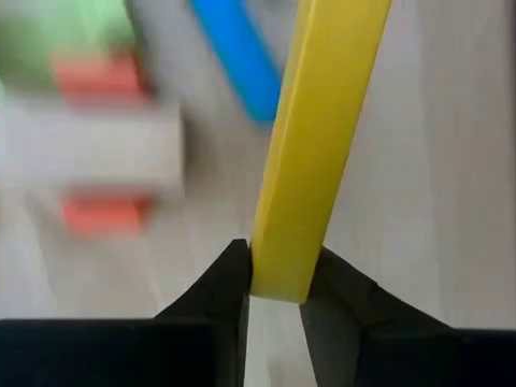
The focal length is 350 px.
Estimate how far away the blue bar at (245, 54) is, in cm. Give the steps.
Actual span ≈ 2.0 cm
Endpoints: (222, 67), (268, 43)
Span in the image = √((268 - 222)² + (67 - 43)²) = 52 px
Depth = focal length · actual span / span in the image = 350 · 2.0 / 52 = 13.5 cm
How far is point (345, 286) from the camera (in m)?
0.073
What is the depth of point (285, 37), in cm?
15.3
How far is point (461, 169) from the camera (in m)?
0.172
